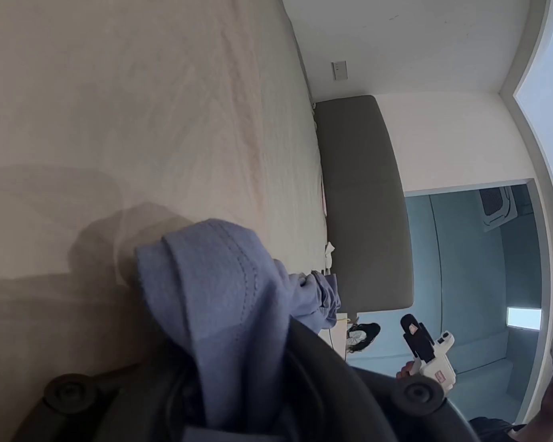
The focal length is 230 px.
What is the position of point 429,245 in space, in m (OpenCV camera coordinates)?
(3.391, 0.594, 4.346)

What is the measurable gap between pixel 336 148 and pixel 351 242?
619 millimetres

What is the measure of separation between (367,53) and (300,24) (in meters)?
0.50

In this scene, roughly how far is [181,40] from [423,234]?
5.52m

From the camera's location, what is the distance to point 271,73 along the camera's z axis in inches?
12.10

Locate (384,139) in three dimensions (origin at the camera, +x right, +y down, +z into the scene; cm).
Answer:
(73.2, -52.5, 135.2)

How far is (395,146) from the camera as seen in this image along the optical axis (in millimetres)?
1383

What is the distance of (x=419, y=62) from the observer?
3.744 feet

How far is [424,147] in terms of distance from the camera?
132.0 cm

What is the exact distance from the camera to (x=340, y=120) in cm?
148.0

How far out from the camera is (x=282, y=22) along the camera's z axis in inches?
22.31

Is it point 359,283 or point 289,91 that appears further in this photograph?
point 359,283

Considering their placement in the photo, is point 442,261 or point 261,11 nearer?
point 261,11

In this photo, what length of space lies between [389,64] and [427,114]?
1.550 ft

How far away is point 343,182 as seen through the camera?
4.475 feet

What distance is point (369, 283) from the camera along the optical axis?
118.0 centimetres

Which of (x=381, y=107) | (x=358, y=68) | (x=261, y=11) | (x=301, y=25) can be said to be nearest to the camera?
(x=261, y=11)

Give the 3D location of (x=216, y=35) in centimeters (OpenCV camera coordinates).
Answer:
(-4.2, -14.4, 13.2)

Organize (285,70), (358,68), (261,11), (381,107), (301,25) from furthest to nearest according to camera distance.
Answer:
(381,107)
(358,68)
(301,25)
(285,70)
(261,11)

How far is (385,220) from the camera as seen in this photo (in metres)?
1.24

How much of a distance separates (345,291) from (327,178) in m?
0.69

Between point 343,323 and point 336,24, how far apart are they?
174.4cm

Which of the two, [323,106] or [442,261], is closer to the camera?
[323,106]
